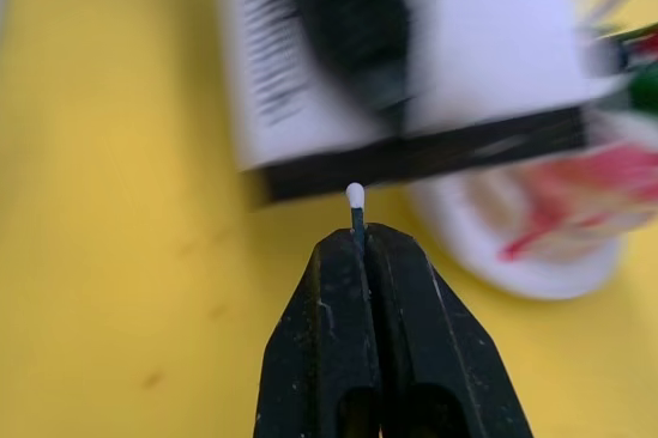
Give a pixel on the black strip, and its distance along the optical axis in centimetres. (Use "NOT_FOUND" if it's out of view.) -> (418, 159), 10.8 centimetres
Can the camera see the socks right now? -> no
